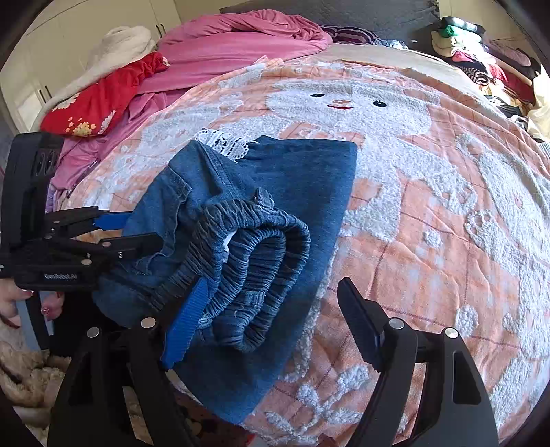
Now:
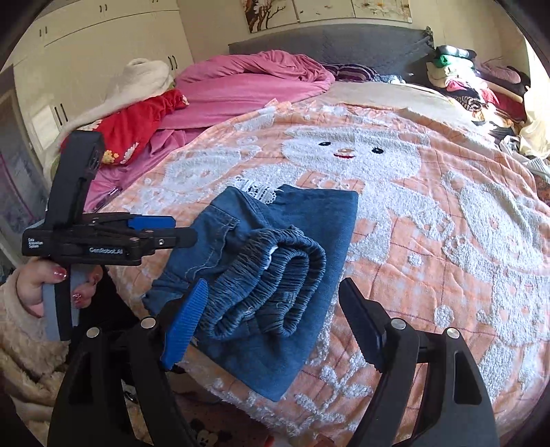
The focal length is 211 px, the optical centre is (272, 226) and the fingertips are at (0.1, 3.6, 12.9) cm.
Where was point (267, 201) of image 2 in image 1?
[237, 156]
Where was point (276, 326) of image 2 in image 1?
[233, 342]
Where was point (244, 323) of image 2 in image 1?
[199, 332]
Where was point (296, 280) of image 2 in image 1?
[267, 268]
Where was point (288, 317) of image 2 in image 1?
[254, 323]
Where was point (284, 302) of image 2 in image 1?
[247, 307]
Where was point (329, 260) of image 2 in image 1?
[315, 238]
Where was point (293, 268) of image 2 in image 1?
[264, 250]
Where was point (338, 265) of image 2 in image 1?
[328, 244]
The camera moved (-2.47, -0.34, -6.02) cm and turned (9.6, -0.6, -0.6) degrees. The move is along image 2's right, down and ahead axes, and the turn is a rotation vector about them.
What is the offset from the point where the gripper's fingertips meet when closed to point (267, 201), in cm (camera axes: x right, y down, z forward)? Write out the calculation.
In image 1: (237, 156)
Lens distortion: small
Corrected for the turn = (237, 156) rotated by (-9.6, 0.6, 0.6) degrees = (241, 193)
Shift in x = 241 - 267 = -26 px
Pixels from centre = 241 - 272 = -31 px
Depth = (focal length × move right - pixels from centre × move ahead) / shift = (211 × (-2.47) - (-31) × (-6.02)) / (-26) = (-521.17 - 186.62) / (-26) = -707.79 / (-26) = 27.2 cm
Right of the camera = (x - centre x) × depth / focal length = (267 - 272) × 27.2 / 211 = -0.6 cm
Down from the camera = (y - centre y) × depth / focal length = (201 - 226) × 27.2 / 211 = -3.2 cm
Offset = (right, down, depth) - fingertips = (-0.6, -3.2, 27.2) - (0.1, 3.6, 12.9) = (-0.7, -6.8, 14.3) cm
Between the fingers? no
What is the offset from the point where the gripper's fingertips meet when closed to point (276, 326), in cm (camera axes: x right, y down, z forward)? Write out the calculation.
In image 1: (233, 342)
Lens distortion: significant, but it mostly cancels in the depth
Corrected for the turn = (233, 342) rotated by (-9.6, 0.6, 0.6) degrees = (229, 392)
Shift in y = 392 - 326 = 66 px
Pixels from centre = 392 - 226 = 166 px
Depth = (focal length × move down - pixels from centre × move ahead) / shift = (211 × (-0.34) - 166 × (-6.02)) / 66 = (-71.74 - (-999.32)) / 66 = 927.58 / 66 = 14.1 cm
Right of the camera ≈ 0.2 cm
Down from the camera ≈ 7.3 cm
Offset = (right, down, depth) - fingertips = (0.2, 7.3, 14.1) - (0.1, 3.6, 12.9) = (0.1, 3.7, 1.2) cm
Between the fingers? no
